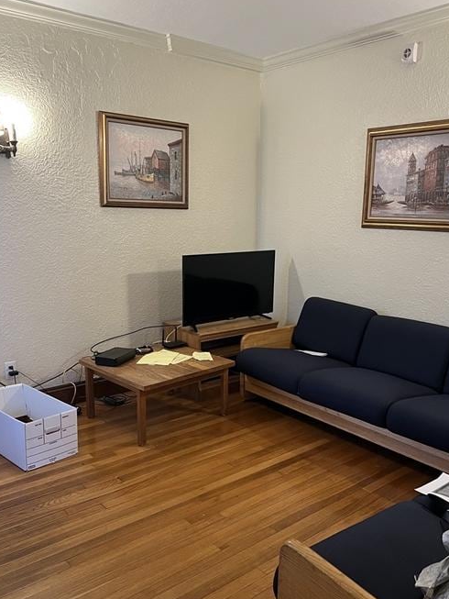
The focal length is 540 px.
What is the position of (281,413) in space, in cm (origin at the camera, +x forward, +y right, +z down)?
(391, 42, 83)

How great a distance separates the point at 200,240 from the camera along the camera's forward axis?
454 cm

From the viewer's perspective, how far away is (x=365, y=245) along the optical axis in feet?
13.2

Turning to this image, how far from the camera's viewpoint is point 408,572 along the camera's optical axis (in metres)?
1.61

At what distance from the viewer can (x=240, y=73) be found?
4574mm

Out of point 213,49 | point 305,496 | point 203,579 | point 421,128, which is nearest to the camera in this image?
point 203,579

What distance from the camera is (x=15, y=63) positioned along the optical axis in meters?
3.44

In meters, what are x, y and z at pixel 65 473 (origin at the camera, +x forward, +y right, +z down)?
(2.97, -0.88, 0.96)

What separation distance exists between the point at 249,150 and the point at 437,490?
11.3ft

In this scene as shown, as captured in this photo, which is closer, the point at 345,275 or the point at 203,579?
the point at 203,579

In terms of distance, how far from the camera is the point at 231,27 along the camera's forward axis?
3777 mm

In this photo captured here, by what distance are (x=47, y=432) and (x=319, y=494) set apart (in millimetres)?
1533

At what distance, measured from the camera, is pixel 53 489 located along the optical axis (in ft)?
9.18

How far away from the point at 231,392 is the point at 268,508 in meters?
1.77

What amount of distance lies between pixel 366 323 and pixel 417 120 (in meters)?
1.42

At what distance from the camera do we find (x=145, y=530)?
2.44 m

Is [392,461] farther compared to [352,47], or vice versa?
[352,47]

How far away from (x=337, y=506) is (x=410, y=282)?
5.76ft

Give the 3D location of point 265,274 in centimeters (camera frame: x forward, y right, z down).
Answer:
(439, 33, -20)

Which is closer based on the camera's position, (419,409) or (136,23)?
(419,409)

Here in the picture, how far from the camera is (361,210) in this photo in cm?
404

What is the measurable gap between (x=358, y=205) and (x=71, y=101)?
7.13ft

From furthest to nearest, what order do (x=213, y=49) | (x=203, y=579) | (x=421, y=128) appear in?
(x=213, y=49) > (x=421, y=128) > (x=203, y=579)
